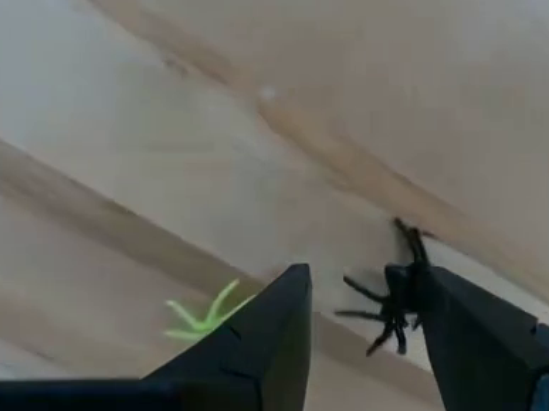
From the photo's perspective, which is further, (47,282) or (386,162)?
(47,282)

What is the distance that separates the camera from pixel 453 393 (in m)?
0.08

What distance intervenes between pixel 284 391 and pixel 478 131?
2.42 inches

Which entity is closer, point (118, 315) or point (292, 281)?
point (292, 281)

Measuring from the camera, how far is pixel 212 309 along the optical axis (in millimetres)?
125

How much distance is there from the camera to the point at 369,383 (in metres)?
0.13

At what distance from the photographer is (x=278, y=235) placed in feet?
0.36

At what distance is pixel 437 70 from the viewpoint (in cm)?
8.4

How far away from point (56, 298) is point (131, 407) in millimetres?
107

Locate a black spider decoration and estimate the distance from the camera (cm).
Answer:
(387,312), 11.6 cm

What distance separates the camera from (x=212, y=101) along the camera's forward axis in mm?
96

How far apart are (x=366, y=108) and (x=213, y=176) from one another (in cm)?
3.7

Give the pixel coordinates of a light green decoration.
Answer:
(204, 325)

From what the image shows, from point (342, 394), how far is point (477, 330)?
7.3 cm

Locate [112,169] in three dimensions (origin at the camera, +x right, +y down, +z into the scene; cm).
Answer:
(-3.6, -0.8, 10.8)

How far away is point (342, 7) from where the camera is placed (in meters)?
0.08

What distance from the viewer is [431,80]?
8.6 centimetres

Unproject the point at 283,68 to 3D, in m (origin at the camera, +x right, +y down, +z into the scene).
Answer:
(0.002, -0.027, 0.090)
